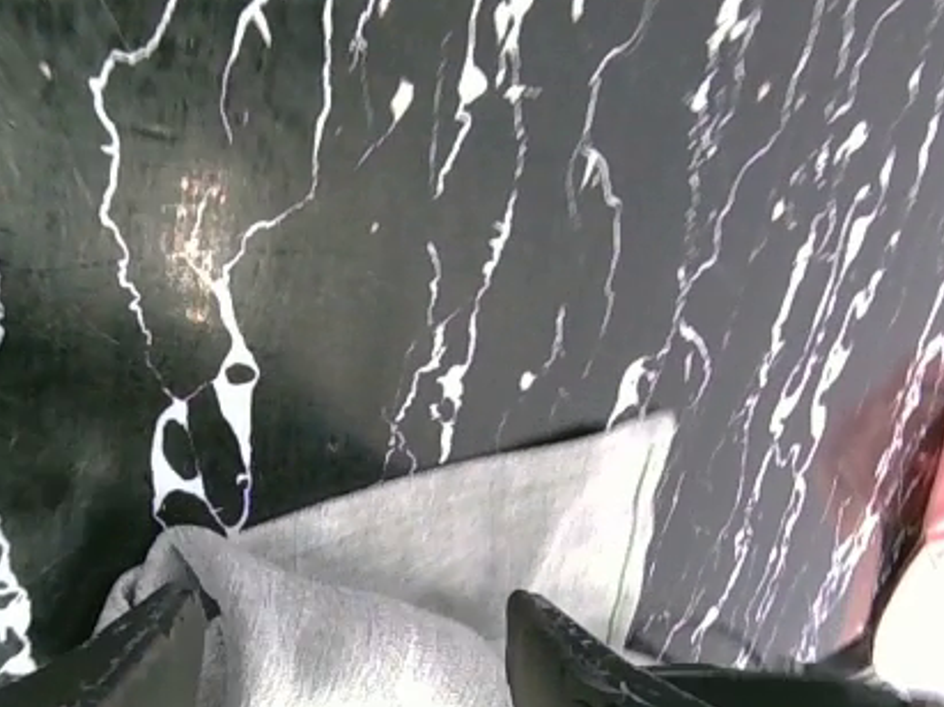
How far ahead of your fingertips is the creased cloth at (354, 646), counting only the way the gripper faces? approx. 1.7 cm
